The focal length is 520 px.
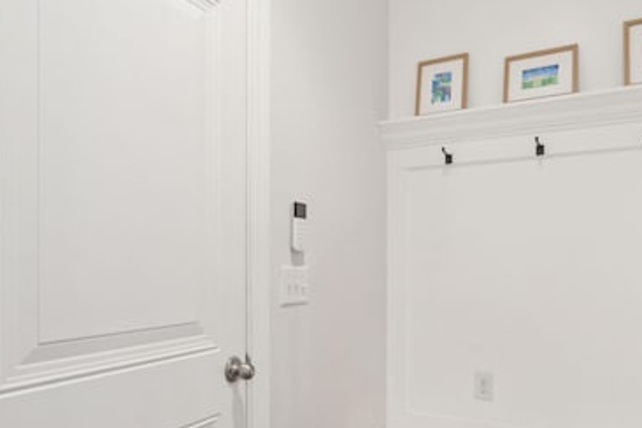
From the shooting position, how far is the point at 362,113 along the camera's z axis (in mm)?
2194

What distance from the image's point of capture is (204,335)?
51.9 inches

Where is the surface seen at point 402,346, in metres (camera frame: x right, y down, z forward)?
(0.37, 0.60, 2.31)

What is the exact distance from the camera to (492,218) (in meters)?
2.18

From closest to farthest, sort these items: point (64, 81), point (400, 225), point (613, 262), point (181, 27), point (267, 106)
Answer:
1. point (64, 81)
2. point (181, 27)
3. point (267, 106)
4. point (613, 262)
5. point (400, 225)

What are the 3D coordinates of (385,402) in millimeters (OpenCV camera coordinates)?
(291, 856, 2302)

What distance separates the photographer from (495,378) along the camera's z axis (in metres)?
2.11

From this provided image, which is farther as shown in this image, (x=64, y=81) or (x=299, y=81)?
(x=299, y=81)

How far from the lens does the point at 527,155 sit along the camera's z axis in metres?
2.12

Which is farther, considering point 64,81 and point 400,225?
point 400,225

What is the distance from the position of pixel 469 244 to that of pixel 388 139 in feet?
1.93

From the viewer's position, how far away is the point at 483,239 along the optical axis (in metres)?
2.19

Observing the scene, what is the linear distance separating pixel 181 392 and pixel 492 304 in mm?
1395

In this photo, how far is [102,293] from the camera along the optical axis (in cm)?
106

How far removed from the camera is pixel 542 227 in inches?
82.1

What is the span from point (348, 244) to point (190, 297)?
2.81 ft

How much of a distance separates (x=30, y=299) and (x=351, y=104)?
1451mm

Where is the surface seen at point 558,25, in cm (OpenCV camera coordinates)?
(95, -75, 216)

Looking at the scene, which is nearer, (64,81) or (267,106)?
(64,81)

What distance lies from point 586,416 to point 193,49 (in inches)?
74.2

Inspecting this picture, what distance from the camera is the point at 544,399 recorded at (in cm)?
202

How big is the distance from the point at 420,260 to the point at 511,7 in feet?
3.68

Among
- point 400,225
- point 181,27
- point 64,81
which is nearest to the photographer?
point 64,81
